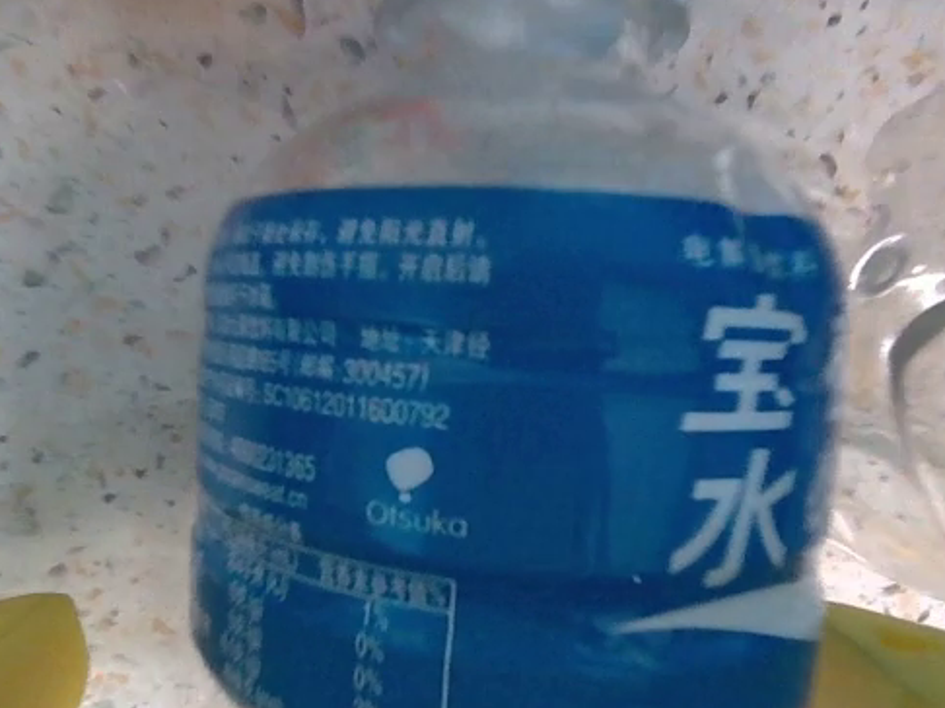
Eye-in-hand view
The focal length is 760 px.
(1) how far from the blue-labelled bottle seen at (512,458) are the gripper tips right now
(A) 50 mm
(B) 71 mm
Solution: (A)
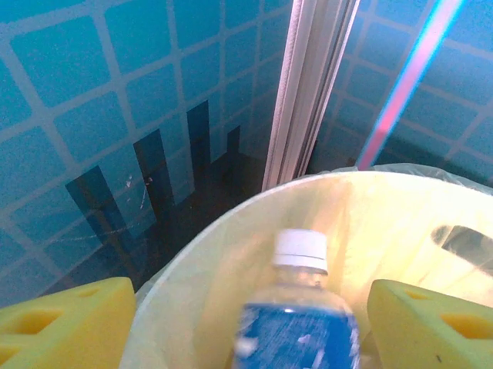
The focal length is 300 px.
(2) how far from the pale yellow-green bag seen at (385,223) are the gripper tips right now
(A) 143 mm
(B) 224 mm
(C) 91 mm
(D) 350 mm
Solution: (A)
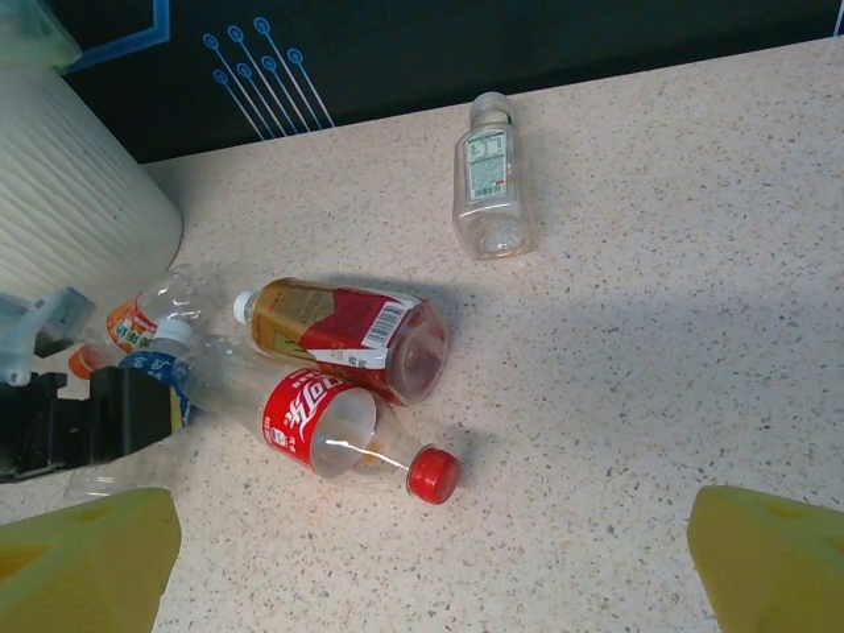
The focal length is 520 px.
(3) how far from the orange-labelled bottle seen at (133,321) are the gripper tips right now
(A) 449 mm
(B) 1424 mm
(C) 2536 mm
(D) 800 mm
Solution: (A)
